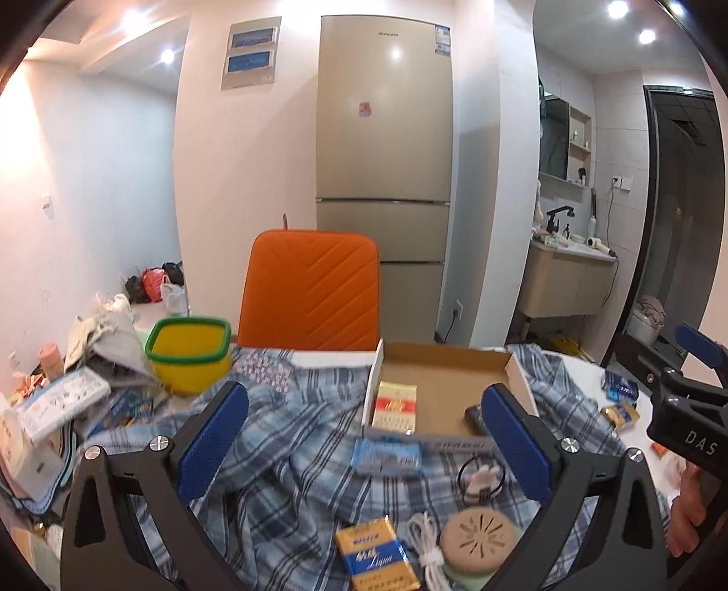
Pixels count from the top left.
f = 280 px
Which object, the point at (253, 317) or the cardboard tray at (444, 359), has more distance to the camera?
The point at (253, 317).

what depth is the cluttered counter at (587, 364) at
0.465 meters.

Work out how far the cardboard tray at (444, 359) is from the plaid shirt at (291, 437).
0.279 meters.

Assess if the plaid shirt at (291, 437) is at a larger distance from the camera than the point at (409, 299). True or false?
False.

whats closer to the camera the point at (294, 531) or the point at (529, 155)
The point at (294, 531).

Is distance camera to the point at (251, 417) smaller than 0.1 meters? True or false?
False.

